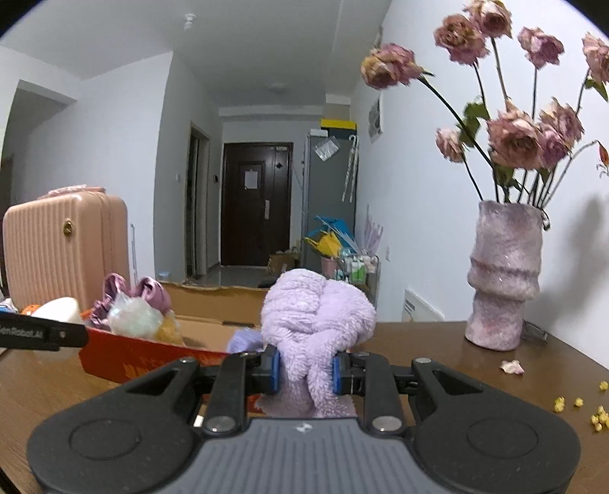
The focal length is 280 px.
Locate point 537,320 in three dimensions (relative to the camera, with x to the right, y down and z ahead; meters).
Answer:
(0.542, 0.108, 0.491)

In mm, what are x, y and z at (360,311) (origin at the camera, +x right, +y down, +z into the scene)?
(25, 17, 127)

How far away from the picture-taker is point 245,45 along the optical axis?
7.082ft

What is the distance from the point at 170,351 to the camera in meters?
0.248

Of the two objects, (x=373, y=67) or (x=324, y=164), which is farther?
(x=324, y=164)

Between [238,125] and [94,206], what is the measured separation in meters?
4.681

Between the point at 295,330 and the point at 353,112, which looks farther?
the point at 353,112

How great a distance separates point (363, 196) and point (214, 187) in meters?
2.697

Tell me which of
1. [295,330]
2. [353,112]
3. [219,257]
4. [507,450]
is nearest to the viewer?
[507,450]

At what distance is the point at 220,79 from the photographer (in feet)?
9.808

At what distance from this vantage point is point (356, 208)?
9.514 ft

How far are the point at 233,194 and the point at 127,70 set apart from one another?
2.808 m

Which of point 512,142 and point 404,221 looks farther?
point 404,221

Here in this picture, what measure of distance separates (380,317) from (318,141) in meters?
1.972

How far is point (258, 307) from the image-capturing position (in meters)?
0.477

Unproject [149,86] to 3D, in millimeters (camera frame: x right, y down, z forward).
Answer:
(-1622, -1961, 2140)

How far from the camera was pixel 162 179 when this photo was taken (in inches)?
100.09

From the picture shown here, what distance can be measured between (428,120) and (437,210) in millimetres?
449

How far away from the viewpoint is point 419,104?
117.0 cm

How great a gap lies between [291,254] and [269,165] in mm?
1605

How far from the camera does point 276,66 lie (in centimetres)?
268.3

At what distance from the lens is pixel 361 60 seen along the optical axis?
2.241 metres

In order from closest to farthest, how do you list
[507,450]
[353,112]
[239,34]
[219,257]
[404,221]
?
[507,450] < [404,221] < [239,34] < [353,112] < [219,257]
